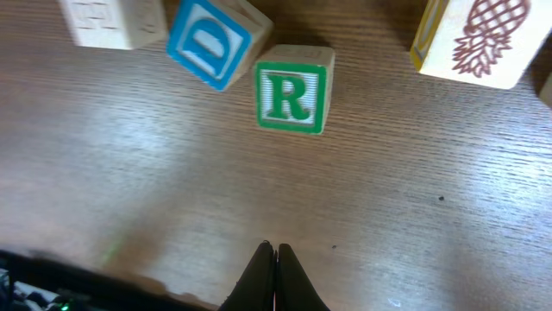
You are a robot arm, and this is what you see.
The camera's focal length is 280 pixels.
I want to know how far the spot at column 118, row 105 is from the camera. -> 18.2 cm
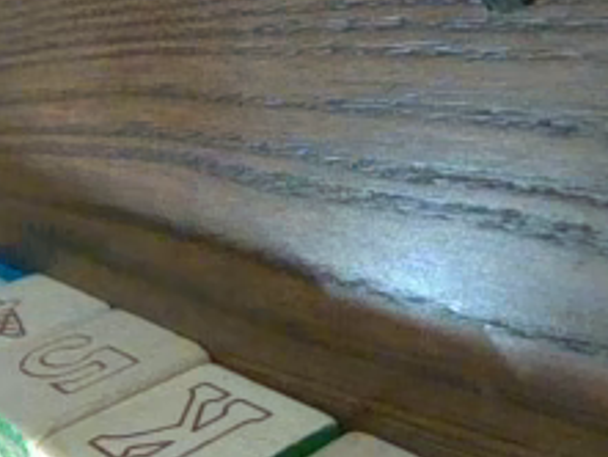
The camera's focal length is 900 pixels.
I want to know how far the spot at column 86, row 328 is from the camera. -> 15.8 cm
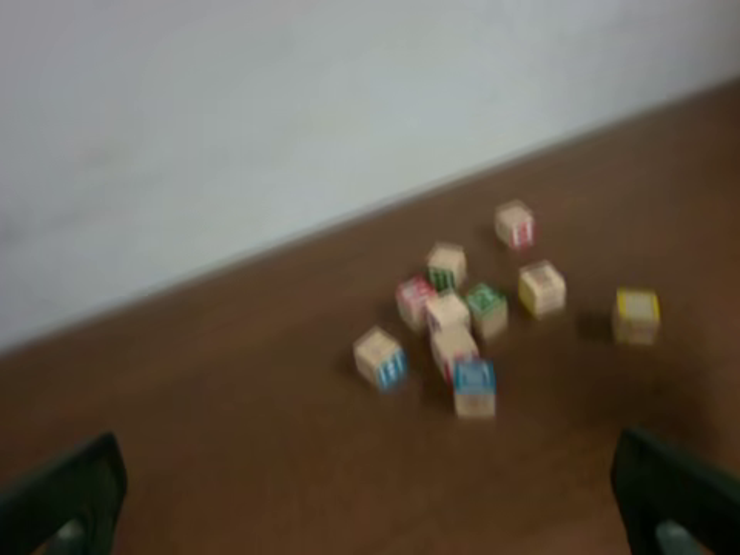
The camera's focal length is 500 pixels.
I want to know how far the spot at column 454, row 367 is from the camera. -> 40.3 cm
